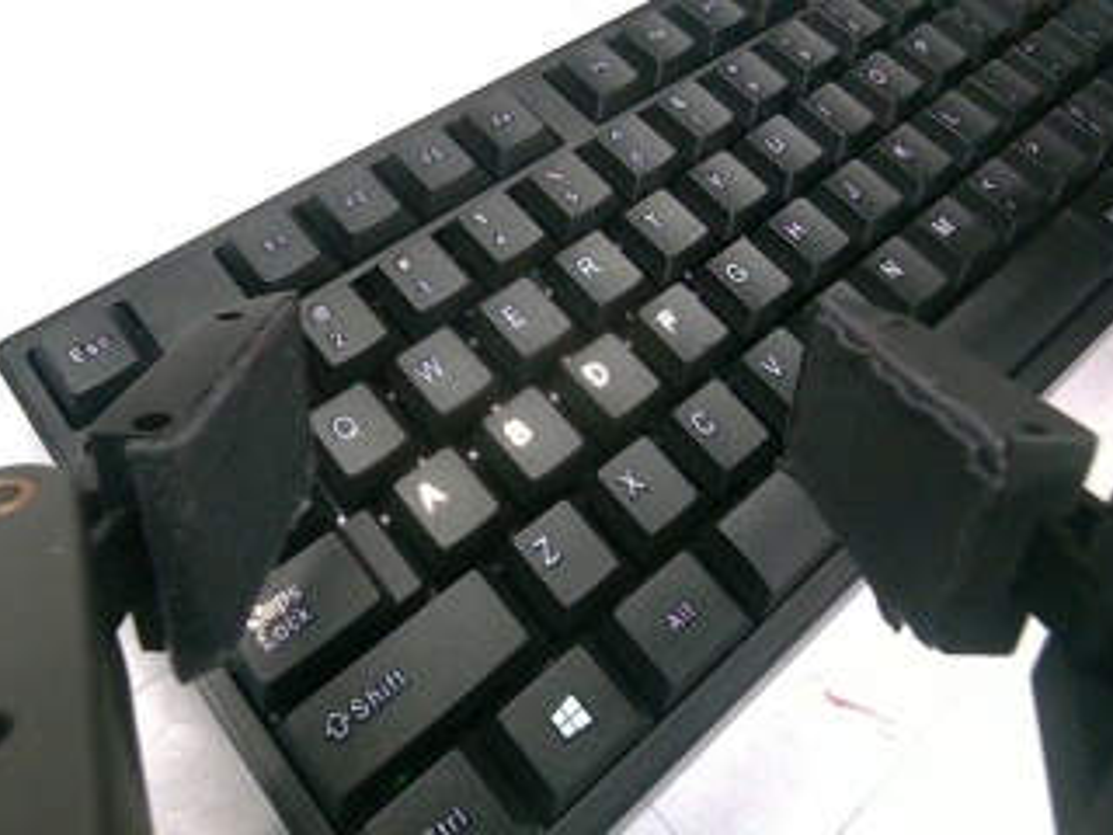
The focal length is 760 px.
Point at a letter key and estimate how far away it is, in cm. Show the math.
Pixel: (565, 443)
Opposite edges: (498, 414), (564, 481)
Span in the image = √((564 - 498)² + (481 - 414)²) = 94 px
Physical span ≈ 1.6 cm
Depth = focal length · physical span / span in the image = 760 · 1.6 / 94 = 12.9 cm
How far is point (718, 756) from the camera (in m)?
0.129
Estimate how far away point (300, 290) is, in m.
0.144
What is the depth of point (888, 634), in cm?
14.1
